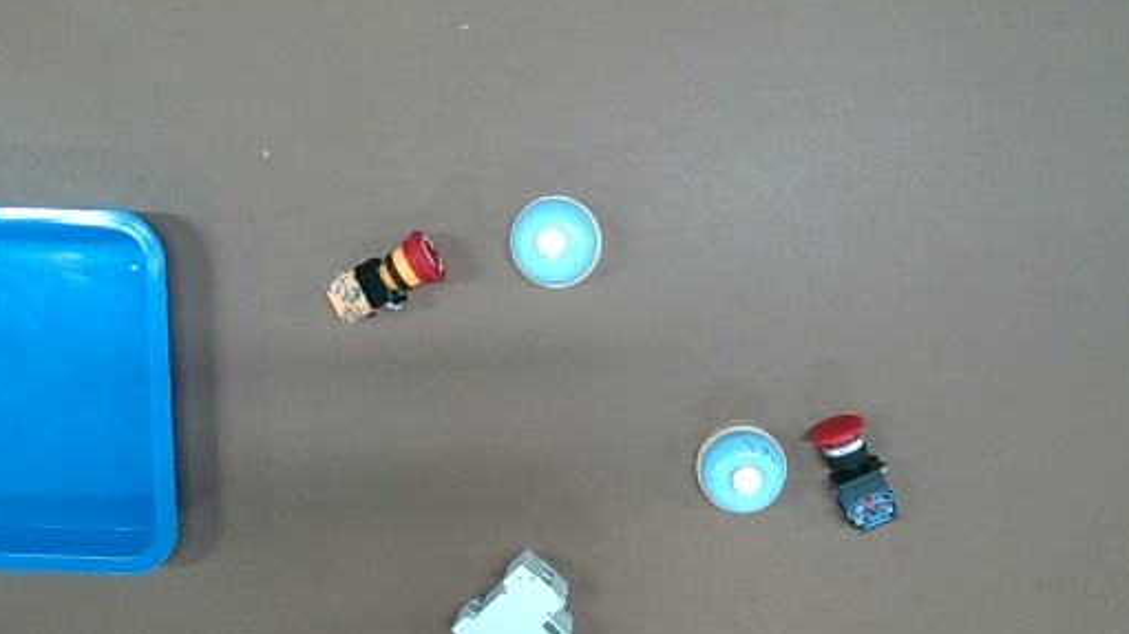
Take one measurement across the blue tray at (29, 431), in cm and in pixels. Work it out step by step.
Real size ≈ 25.7 cm
Edge pixels: (30, 210), (30, 568)
Size in the image = 568 - 210 = 358 px
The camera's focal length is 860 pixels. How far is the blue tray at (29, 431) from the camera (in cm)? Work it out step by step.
Depth = focal length · real size / size in the image = 860 · 25.7 / 358 = 61.7 cm
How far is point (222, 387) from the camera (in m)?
0.629
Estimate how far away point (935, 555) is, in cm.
62.9
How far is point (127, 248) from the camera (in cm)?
61.3
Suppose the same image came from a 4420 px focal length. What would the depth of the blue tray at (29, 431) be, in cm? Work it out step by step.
Depth = focal length · real size / size in the image = 4420 · 25.7 / 358 = 317.3 cm
